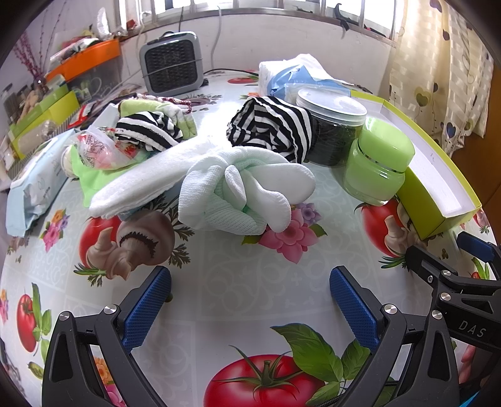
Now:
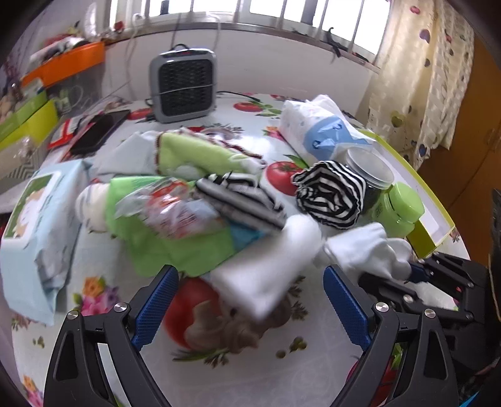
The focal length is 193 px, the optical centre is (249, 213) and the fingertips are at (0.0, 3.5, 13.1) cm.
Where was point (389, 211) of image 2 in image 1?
[357, 155]
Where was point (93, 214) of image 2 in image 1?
[66, 162]
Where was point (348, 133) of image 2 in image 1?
[309, 75]
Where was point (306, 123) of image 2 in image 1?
[270, 76]
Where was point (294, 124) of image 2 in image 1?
[262, 81]
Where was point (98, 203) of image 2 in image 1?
[68, 154]
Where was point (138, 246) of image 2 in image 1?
[85, 182]
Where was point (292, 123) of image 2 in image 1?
[261, 81]
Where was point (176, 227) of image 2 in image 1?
[91, 153]
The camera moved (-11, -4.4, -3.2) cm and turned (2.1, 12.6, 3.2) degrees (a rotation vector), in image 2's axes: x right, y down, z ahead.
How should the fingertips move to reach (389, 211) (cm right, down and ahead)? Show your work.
Same point in image 1: (357, 155)
Lens distortion: too large to triangulate
Depth by eye ≈ 17.9 cm
Right of the camera ≈ 16.1 cm
Down from the camera ≈ -0.2 cm
From the fingertips = (right, down, depth) - fingertips = (16.1, -0.2, 17.9) - (0.0, 3.5, 13.1) = (16.1, -3.7, 4.8) cm
Would closing now pinch that exact spot? no
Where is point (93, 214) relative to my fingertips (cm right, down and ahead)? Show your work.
Same point in image 1: (66, 162)
Lens distortion: too large to triangulate
Depth by eye ≈ 12.2 cm
Right of the camera ≈ -13.0 cm
Down from the camera ≈ 0.1 cm
From the fingertips = (right, down, depth) - fingertips = (-13.0, 0.1, 12.2) - (0.0, 3.5, 13.1) = (-13.0, -3.4, -0.9) cm
Would closing now pinch that exact spot? no
